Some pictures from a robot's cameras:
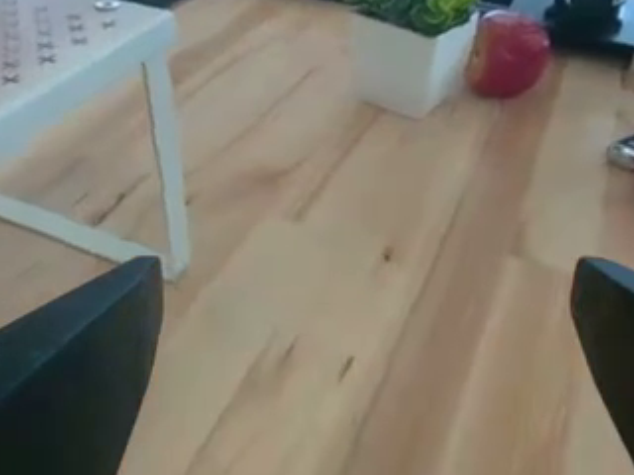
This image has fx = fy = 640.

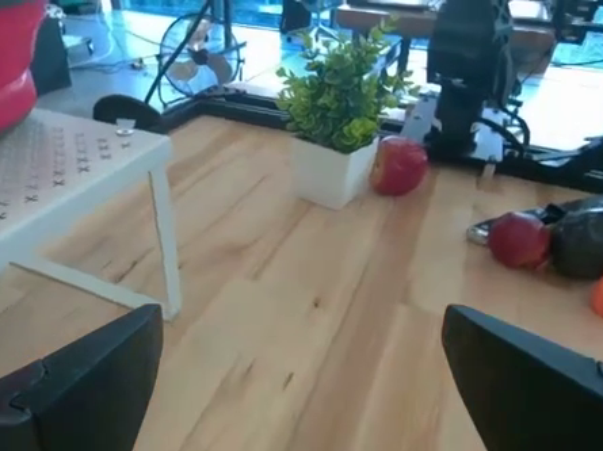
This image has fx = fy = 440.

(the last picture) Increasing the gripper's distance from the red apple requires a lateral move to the left.
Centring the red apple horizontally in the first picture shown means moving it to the left.
